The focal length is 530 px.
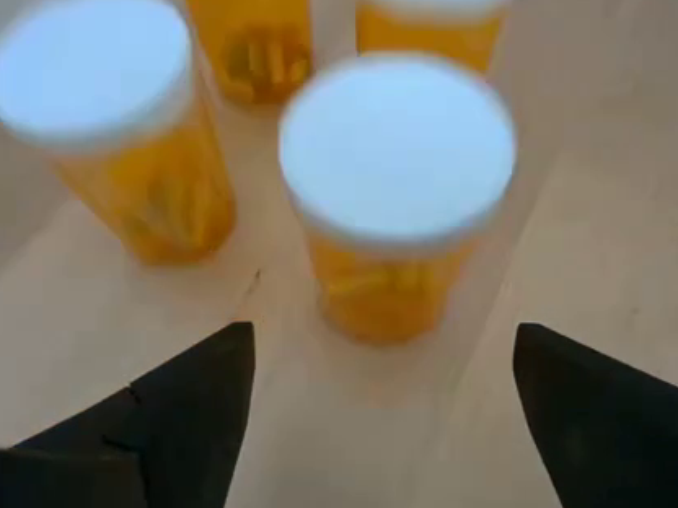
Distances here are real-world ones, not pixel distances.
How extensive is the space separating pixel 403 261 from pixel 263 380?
6.4 cm

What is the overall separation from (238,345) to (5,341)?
96mm

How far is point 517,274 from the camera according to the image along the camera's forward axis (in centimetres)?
16.2

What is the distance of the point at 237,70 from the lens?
18.1 cm

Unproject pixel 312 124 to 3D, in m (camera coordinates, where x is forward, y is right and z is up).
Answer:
(0.109, -0.006, 0.026)

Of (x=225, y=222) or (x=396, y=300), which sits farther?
(x=225, y=222)

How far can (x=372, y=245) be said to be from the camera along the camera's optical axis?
0.100 m

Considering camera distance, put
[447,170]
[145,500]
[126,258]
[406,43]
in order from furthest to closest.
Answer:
[126,258], [406,43], [447,170], [145,500]

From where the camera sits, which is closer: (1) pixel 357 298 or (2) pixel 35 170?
(1) pixel 357 298

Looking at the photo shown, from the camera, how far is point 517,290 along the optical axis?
0.524 ft

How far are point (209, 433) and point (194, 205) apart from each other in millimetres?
77

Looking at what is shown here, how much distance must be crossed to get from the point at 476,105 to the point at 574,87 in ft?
0.379

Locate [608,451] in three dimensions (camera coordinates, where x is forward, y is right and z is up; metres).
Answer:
(0.073, 0.038, -0.028)

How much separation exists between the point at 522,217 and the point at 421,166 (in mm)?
84

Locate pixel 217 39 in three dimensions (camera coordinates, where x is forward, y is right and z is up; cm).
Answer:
(17.0, -3.9, 6.9)

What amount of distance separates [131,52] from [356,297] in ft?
0.250

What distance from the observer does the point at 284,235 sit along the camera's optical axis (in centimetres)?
17.1

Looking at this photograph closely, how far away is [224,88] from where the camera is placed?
19.4 centimetres

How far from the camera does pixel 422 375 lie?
14.7 centimetres

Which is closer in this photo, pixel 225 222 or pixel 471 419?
pixel 471 419

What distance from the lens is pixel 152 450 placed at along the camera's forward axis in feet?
0.218

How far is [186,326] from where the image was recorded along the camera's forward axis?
0.156 meters

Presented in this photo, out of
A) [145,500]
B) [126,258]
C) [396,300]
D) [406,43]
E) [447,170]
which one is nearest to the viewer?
[145,500]
